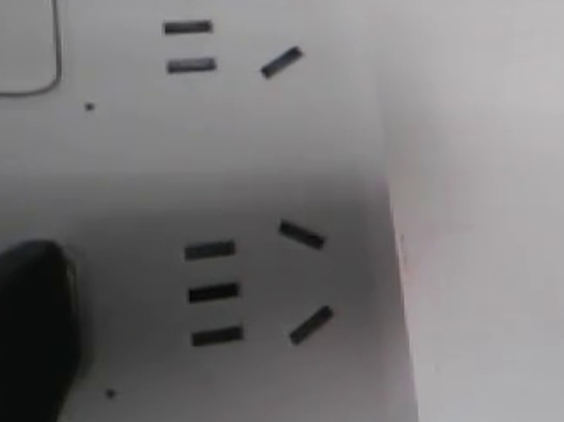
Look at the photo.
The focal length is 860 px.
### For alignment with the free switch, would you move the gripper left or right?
left

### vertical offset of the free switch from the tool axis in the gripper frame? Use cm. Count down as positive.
-4.0

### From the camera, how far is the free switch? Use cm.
12.2

